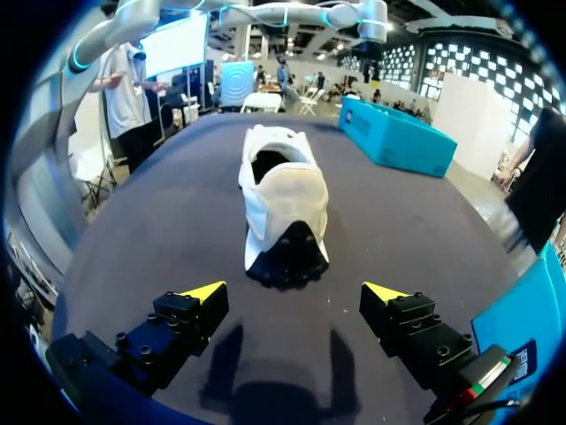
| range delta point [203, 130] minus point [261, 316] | 16 inches |
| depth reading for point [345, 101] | 24 inches |
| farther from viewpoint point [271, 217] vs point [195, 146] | point [195, 146] |
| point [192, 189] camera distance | 12 inches |
